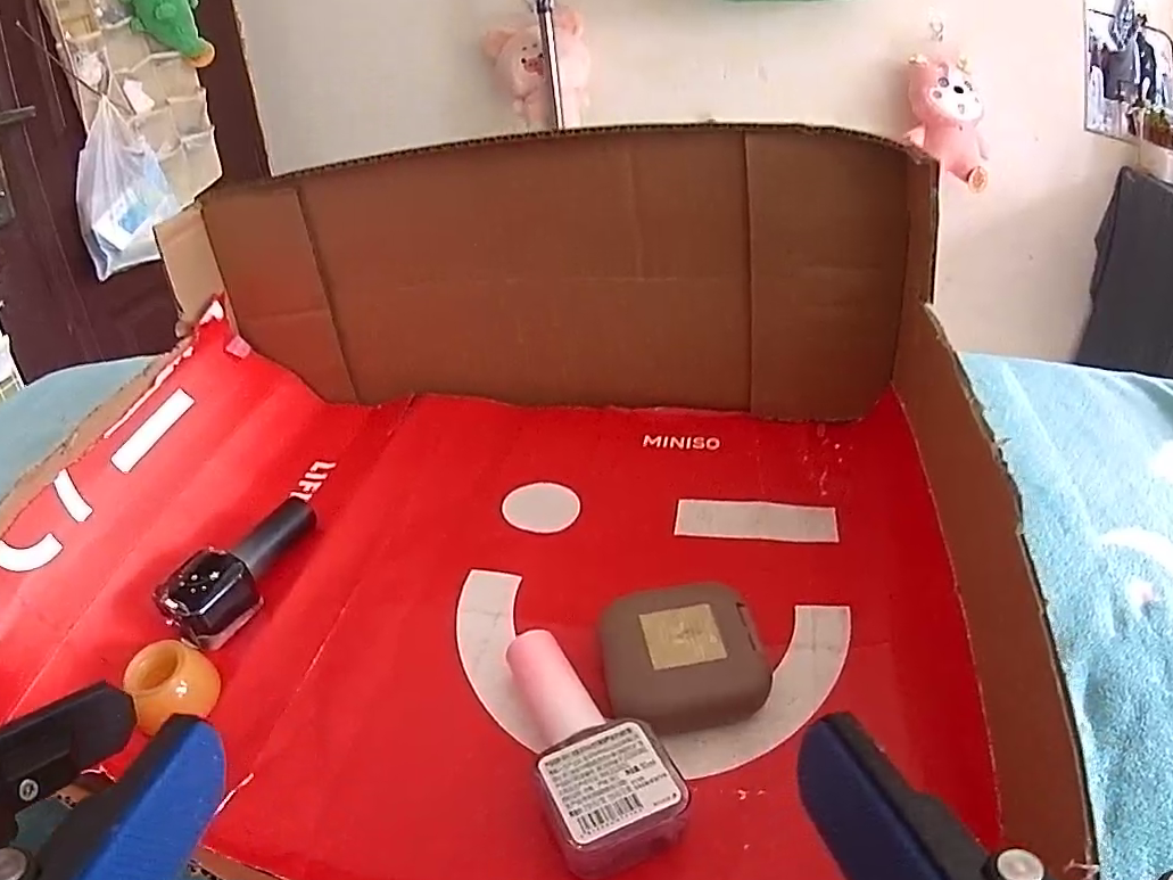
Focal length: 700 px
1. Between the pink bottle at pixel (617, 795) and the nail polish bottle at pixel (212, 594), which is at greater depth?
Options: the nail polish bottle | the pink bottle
the nail polish bottle
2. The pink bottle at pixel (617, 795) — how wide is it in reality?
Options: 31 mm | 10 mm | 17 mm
31 mm
